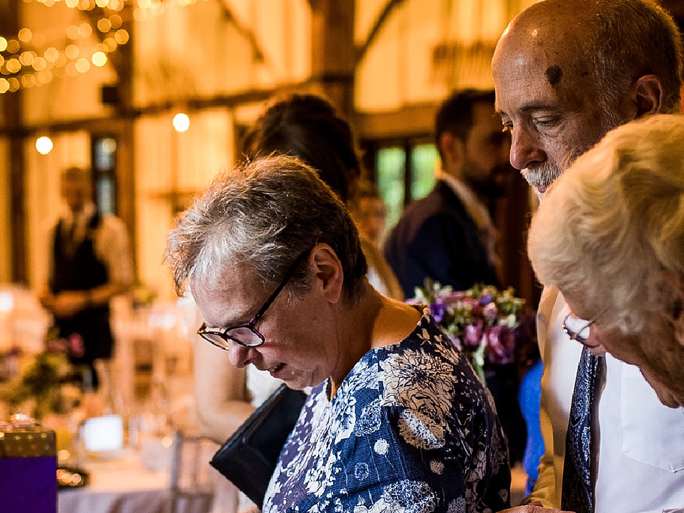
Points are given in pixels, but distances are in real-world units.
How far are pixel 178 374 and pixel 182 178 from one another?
4975 mm

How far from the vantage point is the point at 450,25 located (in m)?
9.07

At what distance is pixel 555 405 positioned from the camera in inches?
70.7

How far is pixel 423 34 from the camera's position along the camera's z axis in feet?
30.5

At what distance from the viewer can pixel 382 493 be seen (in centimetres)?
136

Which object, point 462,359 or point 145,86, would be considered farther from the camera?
point 145,86

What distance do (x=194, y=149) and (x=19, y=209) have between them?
444 centimetres

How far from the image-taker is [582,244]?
3.45 feet

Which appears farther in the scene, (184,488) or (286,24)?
(286,24)

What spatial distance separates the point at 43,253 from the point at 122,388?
10608 millimetres

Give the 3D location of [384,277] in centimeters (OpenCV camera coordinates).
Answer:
(9, 5, 252)

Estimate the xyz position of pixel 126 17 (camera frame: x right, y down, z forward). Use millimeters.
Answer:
(-2542, -2812, 13108)

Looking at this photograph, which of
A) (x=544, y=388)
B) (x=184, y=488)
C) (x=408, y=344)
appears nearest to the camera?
(x=408, y=344)

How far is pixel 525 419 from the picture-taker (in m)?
2.40

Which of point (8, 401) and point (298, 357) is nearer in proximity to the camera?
point (298, 357)

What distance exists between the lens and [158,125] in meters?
12.7

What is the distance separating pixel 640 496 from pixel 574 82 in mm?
585

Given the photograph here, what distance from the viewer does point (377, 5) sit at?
9.77 m

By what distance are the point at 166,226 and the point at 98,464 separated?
871 centimetres

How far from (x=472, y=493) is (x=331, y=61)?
872 cm

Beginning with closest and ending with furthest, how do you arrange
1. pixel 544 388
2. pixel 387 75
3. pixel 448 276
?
pixel 544 388 < pixel 448 276 < pixel 387 75

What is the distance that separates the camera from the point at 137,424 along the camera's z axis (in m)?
4.55

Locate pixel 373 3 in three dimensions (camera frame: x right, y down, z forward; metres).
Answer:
(0.27, -2.19, 9.83)
